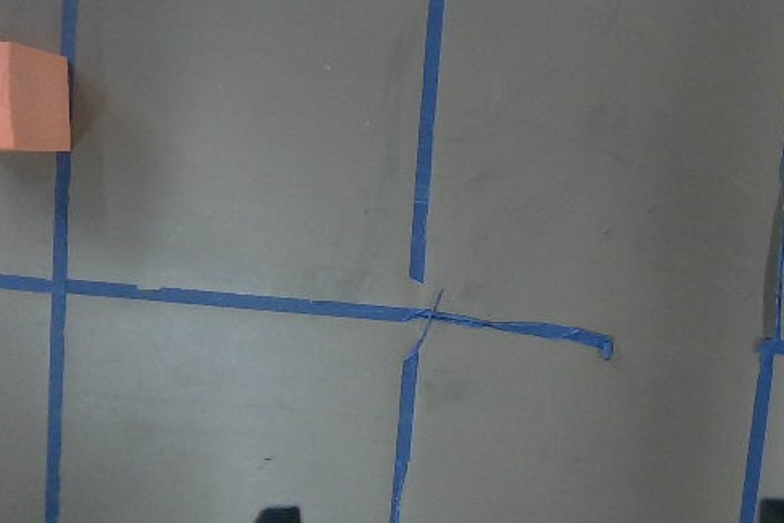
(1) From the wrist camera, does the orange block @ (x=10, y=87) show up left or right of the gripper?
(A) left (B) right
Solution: A
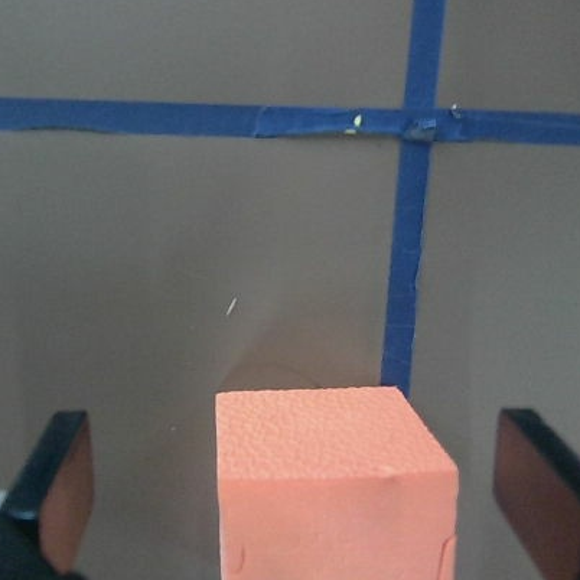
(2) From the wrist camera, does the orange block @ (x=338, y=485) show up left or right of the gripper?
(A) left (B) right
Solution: B
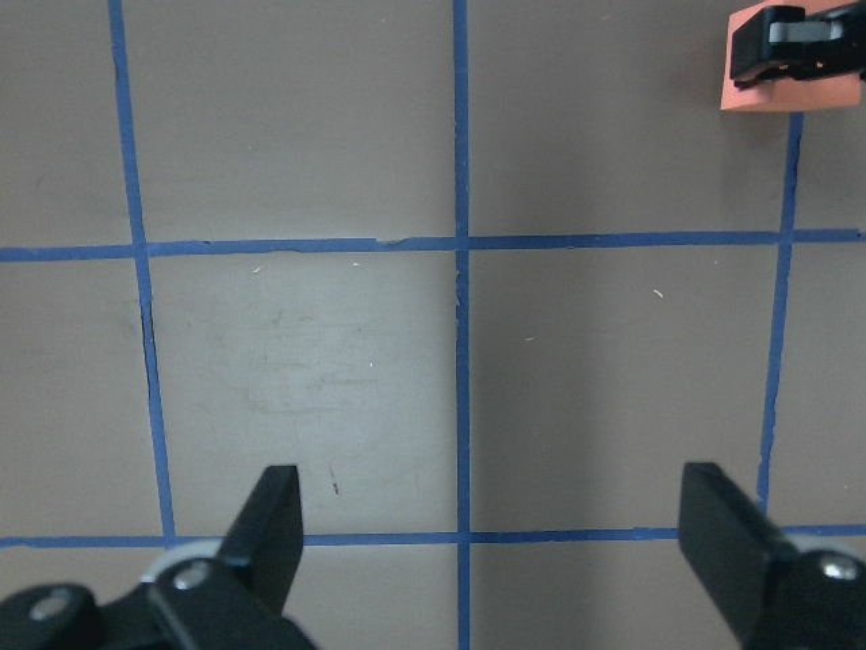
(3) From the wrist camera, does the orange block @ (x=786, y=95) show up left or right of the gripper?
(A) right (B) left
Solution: A
